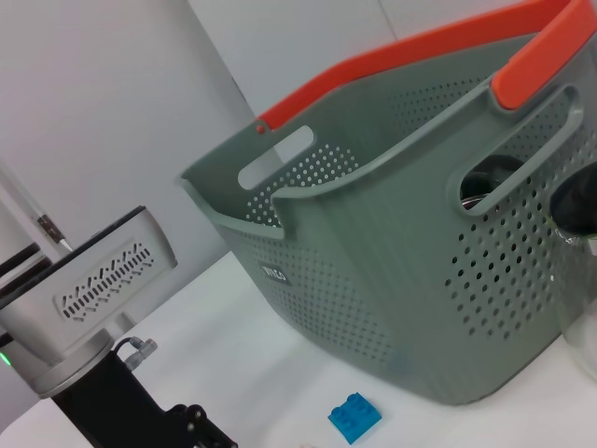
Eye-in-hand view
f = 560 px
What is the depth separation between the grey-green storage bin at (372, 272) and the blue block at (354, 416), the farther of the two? 3.1 inches
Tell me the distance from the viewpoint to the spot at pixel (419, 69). 22.0 inches
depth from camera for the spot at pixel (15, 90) 29.6 inches
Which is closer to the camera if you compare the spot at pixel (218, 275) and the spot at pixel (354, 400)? The spot at pixel (354, 400)
